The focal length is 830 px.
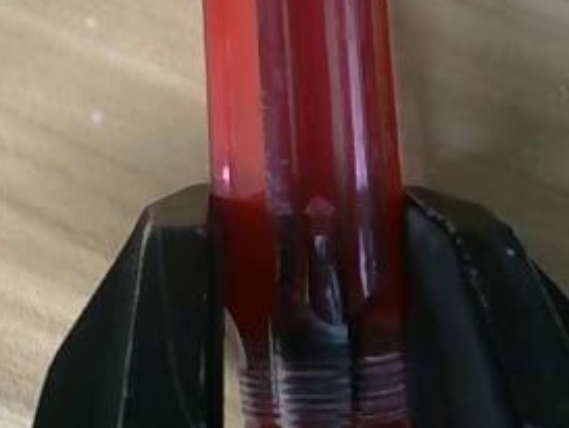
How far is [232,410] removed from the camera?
0.102 meters

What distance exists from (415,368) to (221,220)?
27 mm

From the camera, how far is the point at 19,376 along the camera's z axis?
0.383 ft

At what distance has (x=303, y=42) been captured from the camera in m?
0.092

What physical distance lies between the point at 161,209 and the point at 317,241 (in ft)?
0.058

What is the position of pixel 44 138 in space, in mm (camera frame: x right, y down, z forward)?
(-36, -11, 122)

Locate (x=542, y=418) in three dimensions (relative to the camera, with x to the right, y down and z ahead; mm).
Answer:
(20, 16, 67)

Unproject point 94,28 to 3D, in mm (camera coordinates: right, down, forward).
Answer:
(-30, -29, 125)

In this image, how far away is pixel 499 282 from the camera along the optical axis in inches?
3.06

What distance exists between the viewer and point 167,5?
0.415 feet

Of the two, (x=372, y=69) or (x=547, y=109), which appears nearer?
(x=372, y=69)

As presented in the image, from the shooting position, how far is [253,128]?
9.3 cm

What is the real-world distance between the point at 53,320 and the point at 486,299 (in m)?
0.068

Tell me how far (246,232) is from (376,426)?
0.086 feet

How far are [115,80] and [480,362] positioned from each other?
7.5 centimetres

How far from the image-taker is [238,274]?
95 millimetres

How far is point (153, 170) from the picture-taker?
0.123m

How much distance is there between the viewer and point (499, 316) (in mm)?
74

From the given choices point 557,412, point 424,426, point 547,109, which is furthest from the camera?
point 547,109

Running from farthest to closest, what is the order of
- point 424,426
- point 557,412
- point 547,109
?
1. point 547,109
2. point 424,426
3. point 557,412

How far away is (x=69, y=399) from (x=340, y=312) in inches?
1.34

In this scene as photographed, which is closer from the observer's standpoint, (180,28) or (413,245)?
(413,245)
